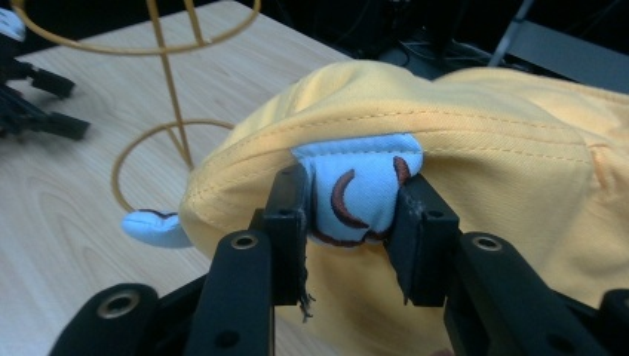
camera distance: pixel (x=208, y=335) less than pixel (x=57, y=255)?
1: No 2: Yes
2

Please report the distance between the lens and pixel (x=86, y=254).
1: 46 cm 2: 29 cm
2

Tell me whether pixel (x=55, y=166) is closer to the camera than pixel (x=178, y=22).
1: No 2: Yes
2

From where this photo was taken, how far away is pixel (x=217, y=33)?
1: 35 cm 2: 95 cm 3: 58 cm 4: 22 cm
3

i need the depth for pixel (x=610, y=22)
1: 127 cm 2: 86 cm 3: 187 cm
1

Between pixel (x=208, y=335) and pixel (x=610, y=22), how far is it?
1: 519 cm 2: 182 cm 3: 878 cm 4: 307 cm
2

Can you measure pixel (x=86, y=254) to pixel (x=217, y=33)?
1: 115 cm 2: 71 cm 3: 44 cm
3

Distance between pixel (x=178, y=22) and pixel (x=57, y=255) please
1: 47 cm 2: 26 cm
1

